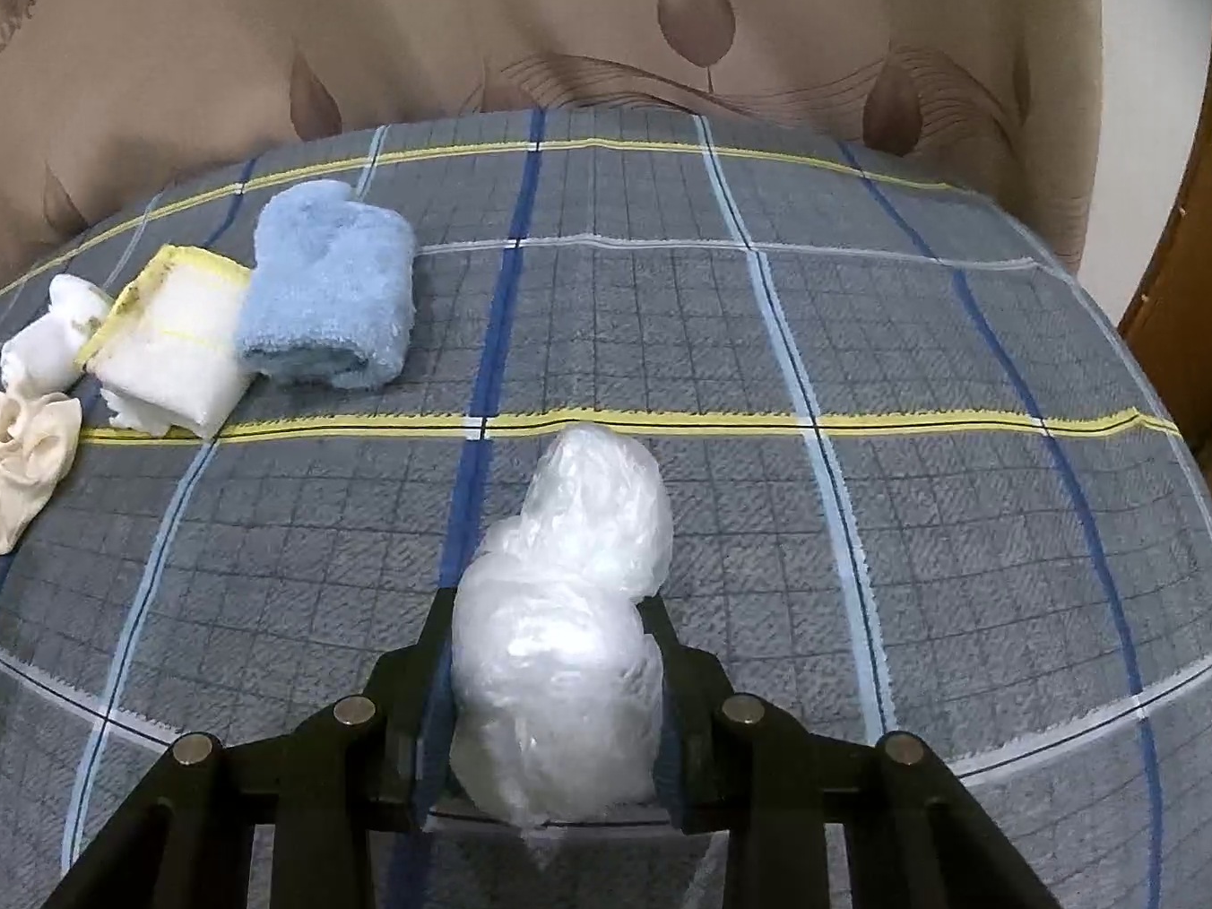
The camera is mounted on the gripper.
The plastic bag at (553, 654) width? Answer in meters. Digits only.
0.035
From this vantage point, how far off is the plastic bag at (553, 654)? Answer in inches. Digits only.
3.5
